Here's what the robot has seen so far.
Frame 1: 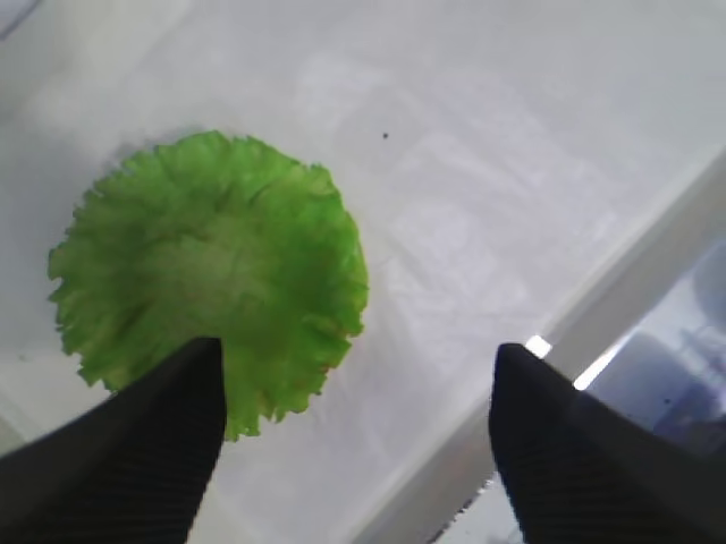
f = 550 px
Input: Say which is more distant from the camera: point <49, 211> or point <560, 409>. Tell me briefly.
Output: Point <49, 211> is the farther one.
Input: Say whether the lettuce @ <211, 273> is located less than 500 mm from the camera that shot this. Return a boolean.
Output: True
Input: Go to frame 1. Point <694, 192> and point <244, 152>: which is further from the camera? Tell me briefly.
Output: Point <694, 192> is further.
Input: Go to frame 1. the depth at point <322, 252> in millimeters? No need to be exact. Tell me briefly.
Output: Its depth is about 211 mm.
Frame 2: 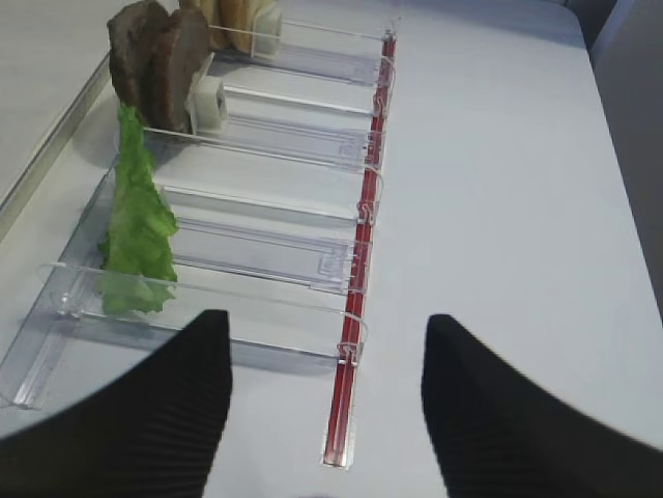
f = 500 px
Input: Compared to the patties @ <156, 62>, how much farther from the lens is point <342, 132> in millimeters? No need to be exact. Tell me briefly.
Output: Roughly 99 mm farther from the camera.
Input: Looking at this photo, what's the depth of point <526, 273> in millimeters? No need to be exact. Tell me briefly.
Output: I'd estimate 347 mm.
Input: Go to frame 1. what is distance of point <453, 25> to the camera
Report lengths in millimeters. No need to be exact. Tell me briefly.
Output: 233 mm or so.
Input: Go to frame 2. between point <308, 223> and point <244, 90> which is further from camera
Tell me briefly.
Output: Point <244, 90> sits farther back.
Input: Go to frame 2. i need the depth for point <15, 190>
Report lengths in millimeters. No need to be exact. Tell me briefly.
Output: 346 mm, roughly.
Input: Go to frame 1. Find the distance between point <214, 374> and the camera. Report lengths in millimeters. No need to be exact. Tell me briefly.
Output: Looks like 114 mm.
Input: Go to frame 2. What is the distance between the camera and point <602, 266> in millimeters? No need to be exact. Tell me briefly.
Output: About 356 mm from the camera.
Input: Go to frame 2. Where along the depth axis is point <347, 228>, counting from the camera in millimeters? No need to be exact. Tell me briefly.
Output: Approximately 355 mm.
